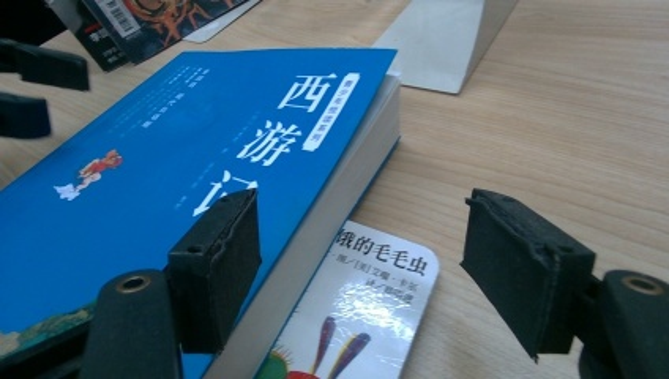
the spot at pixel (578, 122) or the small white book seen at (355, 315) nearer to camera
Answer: small white book seen at (355, 315)
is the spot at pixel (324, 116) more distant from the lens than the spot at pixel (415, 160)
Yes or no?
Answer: no
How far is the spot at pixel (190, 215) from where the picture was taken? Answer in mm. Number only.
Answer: 134
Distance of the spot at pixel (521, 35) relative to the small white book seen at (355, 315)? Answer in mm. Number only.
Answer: 228
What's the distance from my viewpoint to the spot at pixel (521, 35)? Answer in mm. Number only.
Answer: 241
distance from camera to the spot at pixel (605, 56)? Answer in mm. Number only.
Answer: 210
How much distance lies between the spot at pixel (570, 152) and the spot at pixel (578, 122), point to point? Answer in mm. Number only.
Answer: 24
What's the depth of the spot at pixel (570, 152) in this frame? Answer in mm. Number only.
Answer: 172
